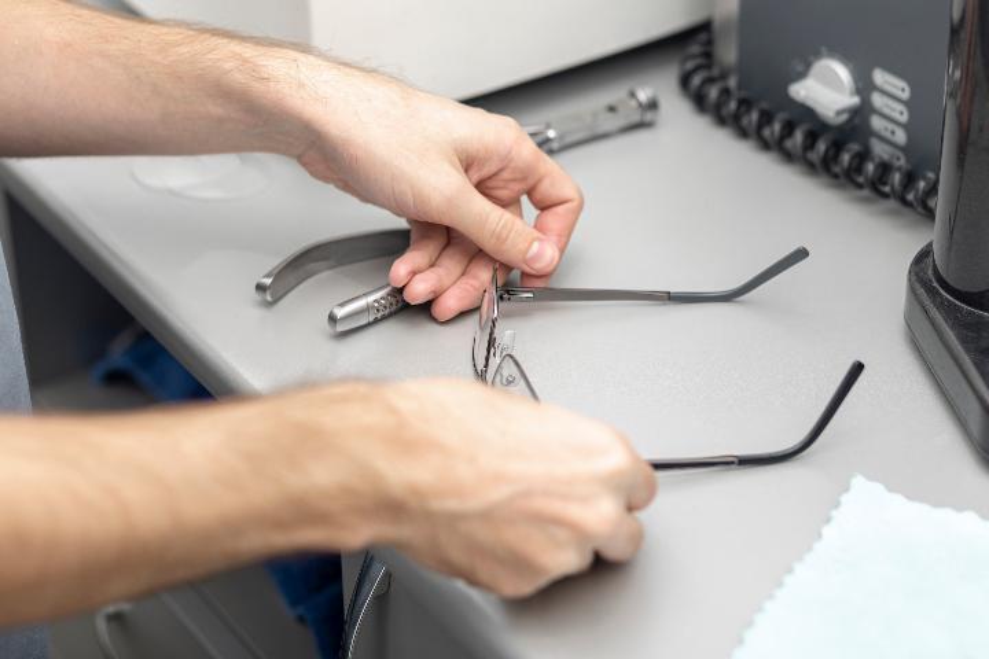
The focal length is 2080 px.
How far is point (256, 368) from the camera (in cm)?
75.9
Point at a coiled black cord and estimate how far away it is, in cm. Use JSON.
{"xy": [798, 135], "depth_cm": 86.8}
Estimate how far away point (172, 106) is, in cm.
81.5
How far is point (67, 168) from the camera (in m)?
0.89
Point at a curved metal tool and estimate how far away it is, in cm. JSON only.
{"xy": [328, 260], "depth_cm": 81.1}
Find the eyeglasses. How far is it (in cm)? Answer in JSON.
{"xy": [517, 379], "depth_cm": 74.9}
